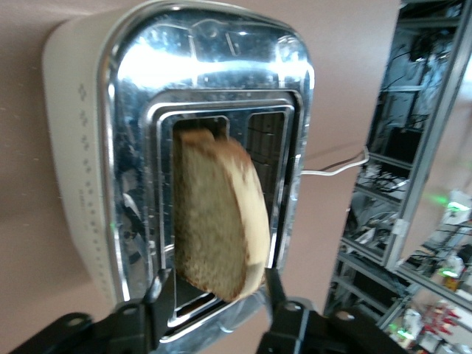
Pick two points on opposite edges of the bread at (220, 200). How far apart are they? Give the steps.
True size: about 10.9 cm
Edge pixels: (218, 119), (223, 300)
Size in the image = sqrt((223 - 218)^2 + (300 - 119)^2) = 181 px
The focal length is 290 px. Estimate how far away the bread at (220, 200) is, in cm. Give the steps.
Depth = focal length * true size / size in the image = 290 * 10.9 / 181 = 17.5 cm
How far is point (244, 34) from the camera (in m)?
0.152
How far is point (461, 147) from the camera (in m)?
1.363
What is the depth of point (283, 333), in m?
0.093
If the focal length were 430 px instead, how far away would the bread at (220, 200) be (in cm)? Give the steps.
Depth = focal length * true size / size in the image = 430 * 10.9 / 181 = 25.9 cm
